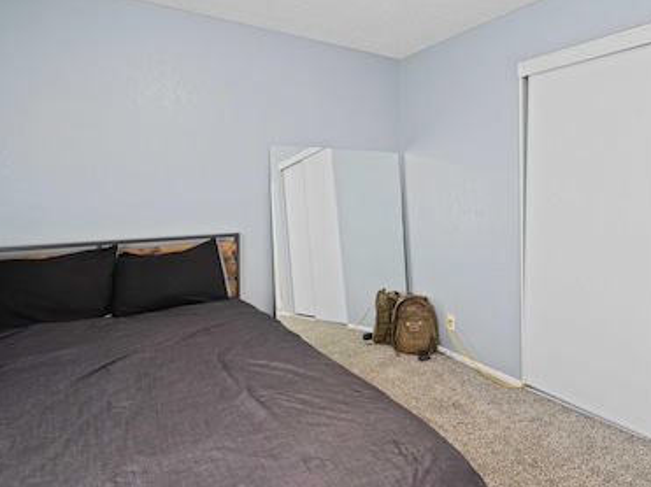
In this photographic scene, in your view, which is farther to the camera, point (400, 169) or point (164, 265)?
point (400, 169)

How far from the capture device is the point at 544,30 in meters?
2.48

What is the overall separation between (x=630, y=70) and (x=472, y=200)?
4.08 ft

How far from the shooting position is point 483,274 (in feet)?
10.1

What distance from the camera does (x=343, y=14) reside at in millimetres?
2764

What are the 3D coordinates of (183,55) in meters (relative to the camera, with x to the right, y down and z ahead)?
(-0.90, -1.22, 2.79)

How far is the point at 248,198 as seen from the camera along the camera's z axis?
310 cm

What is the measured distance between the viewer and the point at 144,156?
9.03ft

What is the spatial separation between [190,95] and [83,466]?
2266mm

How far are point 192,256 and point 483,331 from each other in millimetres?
2028

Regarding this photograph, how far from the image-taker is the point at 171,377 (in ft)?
5.48

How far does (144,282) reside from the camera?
2.52 meters

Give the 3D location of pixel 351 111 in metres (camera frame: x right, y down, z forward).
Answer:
(0.22, -1.09, 3.48)

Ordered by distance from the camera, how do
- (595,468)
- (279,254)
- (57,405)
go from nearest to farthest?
(57,405) < (595,468) < (279,254)

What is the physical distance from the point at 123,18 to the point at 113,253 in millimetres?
1401

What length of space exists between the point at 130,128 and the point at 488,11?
2375 millimetres

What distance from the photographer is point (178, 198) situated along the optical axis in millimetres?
2877

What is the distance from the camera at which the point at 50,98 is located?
2.47m

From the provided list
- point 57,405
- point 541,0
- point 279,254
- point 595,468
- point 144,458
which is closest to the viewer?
point 144,458

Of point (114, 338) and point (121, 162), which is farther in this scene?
point (121, 162)

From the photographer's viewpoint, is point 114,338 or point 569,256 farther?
point 569,256

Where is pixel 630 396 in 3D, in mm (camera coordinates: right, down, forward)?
(1597, 787, 2288)

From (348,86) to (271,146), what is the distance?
0.86m
